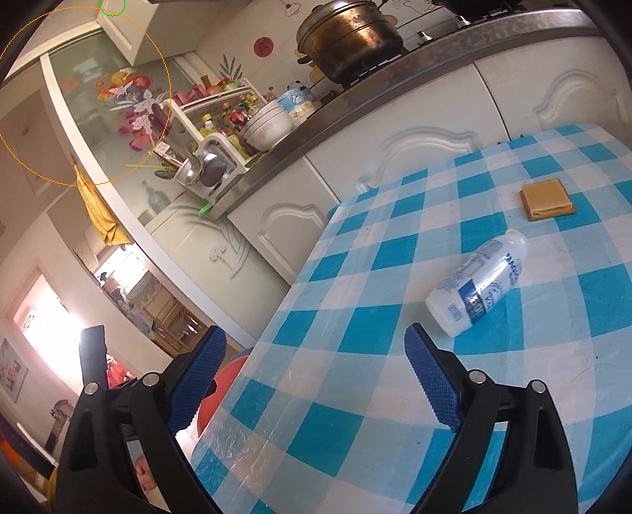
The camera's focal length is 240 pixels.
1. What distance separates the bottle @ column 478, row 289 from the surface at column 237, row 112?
822 millimeters
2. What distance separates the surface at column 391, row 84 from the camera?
316 millimeters
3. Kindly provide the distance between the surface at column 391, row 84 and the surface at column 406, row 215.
231 millimeters
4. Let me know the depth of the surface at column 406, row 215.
341 millimeters
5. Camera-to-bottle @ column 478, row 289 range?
138 millimeters
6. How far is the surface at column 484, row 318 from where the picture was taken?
153 millimeters
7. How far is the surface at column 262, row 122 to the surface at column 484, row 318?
581 millimeters
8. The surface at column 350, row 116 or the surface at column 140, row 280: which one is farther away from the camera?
The surface at column 140, row 280
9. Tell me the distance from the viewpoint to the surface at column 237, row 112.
662 millimeters
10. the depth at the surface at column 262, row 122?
506 millimeters
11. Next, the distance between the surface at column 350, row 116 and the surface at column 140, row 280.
2567 millimeters
